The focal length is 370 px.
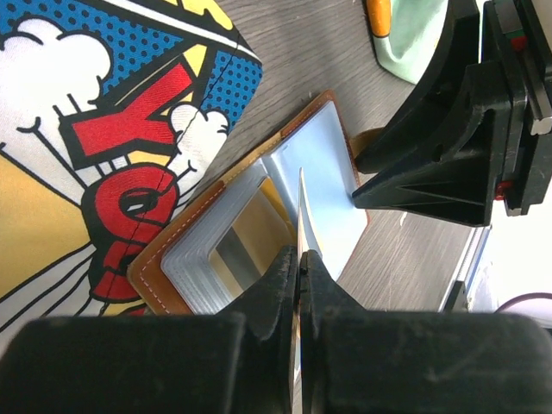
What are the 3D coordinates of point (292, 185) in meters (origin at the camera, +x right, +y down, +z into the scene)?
(0.009, -0.011, 0.188)

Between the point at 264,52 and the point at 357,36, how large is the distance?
0.329 feet

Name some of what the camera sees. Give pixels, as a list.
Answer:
- credit card (303, 211)

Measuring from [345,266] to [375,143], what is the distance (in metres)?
0.086

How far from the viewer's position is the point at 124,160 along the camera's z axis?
129mm

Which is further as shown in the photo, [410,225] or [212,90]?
[410,225]

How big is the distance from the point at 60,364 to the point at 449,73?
0.648 feet

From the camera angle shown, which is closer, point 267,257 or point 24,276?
point 24,276

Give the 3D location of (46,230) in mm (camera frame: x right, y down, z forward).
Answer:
(-67, 7, 113)

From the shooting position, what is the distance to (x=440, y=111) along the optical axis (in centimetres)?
19.8

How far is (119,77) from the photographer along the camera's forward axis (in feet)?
0.415

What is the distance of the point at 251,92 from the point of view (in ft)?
0.506

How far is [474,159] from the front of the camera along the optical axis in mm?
175

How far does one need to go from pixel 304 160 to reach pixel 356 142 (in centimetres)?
6.5

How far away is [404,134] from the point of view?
0.708ft

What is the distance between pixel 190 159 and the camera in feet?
0.487

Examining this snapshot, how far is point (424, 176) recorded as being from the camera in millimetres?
196

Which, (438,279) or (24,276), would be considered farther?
(438,279)
